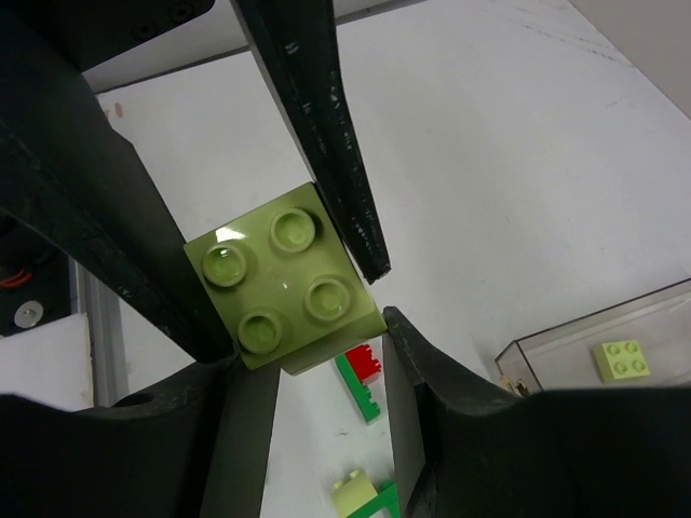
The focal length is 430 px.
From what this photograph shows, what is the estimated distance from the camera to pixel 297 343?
96 millimetres

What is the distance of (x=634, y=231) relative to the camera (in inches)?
17.62

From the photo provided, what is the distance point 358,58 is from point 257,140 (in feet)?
0.64

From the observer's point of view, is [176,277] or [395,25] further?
[395,25]

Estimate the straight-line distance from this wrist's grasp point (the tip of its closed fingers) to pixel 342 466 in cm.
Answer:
26.6

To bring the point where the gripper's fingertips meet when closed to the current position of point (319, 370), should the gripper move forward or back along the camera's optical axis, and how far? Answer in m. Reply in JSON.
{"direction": "forward", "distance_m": 0.254}

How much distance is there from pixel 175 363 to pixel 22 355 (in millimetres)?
162

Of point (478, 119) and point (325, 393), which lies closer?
point (325, 393)

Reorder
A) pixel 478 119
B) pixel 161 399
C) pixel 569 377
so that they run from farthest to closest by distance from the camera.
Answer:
pixel 478 119, pixel 569 377, pixel 161 399

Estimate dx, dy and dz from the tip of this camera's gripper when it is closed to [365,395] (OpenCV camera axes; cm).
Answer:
(2.0, 9.5, 21.6)

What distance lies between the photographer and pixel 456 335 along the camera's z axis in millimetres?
410

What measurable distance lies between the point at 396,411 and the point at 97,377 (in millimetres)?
415

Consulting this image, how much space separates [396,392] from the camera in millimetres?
95

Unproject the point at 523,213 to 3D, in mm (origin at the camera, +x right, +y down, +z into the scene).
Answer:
(193, -54, 467)

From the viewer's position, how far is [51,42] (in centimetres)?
9.3

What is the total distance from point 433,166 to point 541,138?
0.14 metres

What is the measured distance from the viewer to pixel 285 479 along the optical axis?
36.2cm

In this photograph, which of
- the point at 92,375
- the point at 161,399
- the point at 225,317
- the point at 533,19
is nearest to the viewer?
the point at 161,399

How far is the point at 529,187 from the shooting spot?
1.579ft

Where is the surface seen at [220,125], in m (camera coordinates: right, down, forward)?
(-0.167, -0.179, 0.559)

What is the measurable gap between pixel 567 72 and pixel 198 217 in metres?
0.51

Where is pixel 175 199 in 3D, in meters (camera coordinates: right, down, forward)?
(-0.206, -0.075, 0.508)

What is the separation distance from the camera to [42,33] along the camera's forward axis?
0.09m

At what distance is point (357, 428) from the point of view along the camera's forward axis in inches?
14.85

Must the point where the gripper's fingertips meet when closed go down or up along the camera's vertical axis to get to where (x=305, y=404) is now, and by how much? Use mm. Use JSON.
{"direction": "down", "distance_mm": 111}

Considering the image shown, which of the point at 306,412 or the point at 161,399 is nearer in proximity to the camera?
the point at 161,399

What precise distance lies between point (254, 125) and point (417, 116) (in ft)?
0.69
